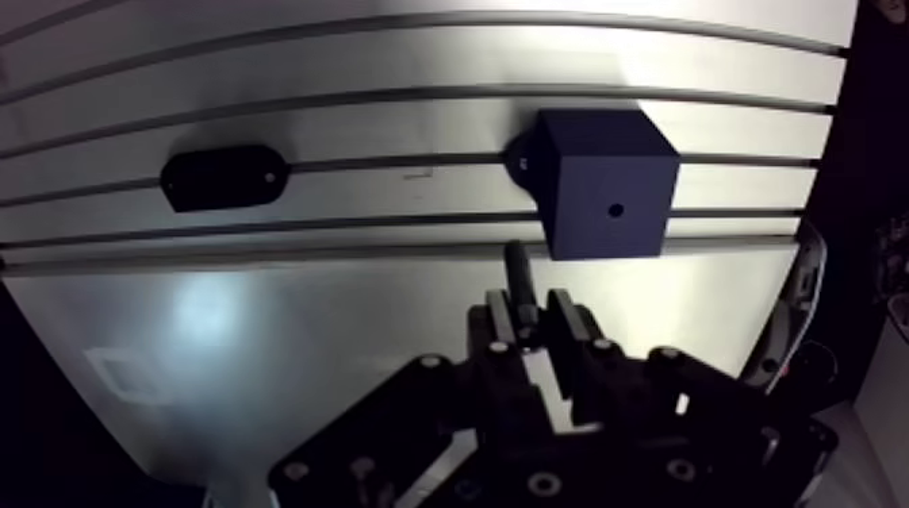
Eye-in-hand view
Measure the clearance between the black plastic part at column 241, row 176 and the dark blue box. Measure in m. 0.163 metres
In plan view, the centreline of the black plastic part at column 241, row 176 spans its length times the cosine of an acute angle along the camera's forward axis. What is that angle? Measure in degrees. 87°
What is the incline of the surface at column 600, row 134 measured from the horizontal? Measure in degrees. 86°
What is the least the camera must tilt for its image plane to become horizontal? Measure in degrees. 36°
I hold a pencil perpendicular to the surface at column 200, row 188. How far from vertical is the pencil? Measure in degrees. 23°
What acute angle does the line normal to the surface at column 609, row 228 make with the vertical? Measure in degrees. 1°
